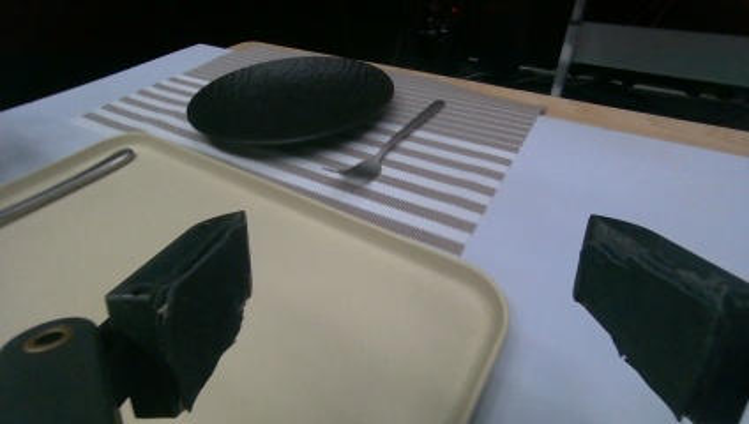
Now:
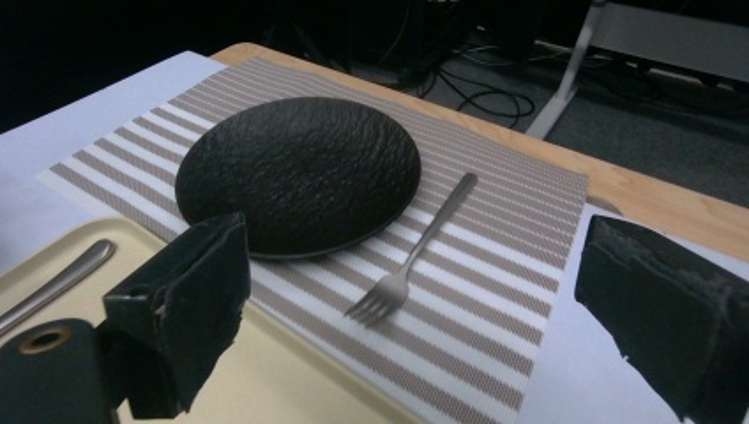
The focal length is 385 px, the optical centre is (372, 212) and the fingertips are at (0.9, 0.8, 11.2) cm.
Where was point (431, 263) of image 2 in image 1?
[403, 154]
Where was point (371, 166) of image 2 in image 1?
[353, 96]
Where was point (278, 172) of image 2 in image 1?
[273, 105]
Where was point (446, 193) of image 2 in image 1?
[415, 113]
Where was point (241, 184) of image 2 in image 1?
[242, 112]
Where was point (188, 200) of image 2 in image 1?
[198, 119]
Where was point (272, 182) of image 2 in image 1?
[268, 111]
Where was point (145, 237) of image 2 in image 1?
[163, 146]
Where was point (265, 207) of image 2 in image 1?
[262, 124]
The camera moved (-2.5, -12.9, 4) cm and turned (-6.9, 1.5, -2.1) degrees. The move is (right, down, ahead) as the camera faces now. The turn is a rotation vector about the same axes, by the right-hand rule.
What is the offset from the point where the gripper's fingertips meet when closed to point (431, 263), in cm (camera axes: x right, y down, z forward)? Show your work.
In image 1: (403, 154)
Lens distortion: small
With the camera's turn undone = (403, 154) rotated by (6.9, -1.5, 2.1) degrees = (397, 107)
Disparity in y = 107 − 263 = -156 px
Pixels from centre = 107 − 212 = -105 px
Depth = (focal length × move down − pixels from centre × move ahead) ÷ disparity = (385 × (-12.9) − (-105) × 4) ÷ (-156) = (-4966.5 − (-420)) ÷ (-156) = -4546.5 ÷ (-156) = 29.1 cm
Right of the camera = (x − centre x) × depth ÷ focal length = (431 − 372) × 29.1 ÷ 385 = 4.5 cm
Down from the camera = (y − centre y) × depth ÷ focal length = (263 − 212) × 29.1 ÷ 385 = 3.9 cm
Offset = (right, down, depth) − fingertips = (4.5, 3.9, 29.1) − (0.9, 0.8, 11.2) = (3.6, 3.1, 17.9) cm
Between the fingers? no
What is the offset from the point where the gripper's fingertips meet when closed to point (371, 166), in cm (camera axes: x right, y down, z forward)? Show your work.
In image 1: (353, 96)
Lens distortion: small
With the camera's turn undone = (353, 96) rotated by (6.9, -1.5, 2.1) degrees = (347, 42)
Disparity in y = 42 − 166 = -124 px
Pixels from centre = 42 − 212 = -170 px
Depth = (focal length × move down − pixels from centre × move ahead) ÷ disparity = (385 × (-12.9) − (-170) × 4) ÷ (-124) = (-4966.5 − (-680)) ÷ (-124) = -4286.5 ÷ (-124) = 34.6 cm
Right of the camera = (x − centre x) × depth ÷ focal length = (371 − 372) × 34.6 ÷ 385 = -0.1 cm
Down from the camera = (y − centre y) × depth ÷ focal length = (166 − 212) × 34.6 ÷ 385 = -4.1 cm
Offset = (right, down, depth) − fingertips = (-0.1, -4.1, 34.6) − (0.9, 0.8, 11.2) = (-1.0, -4.9, 23.4) cm
Between the fingers? no
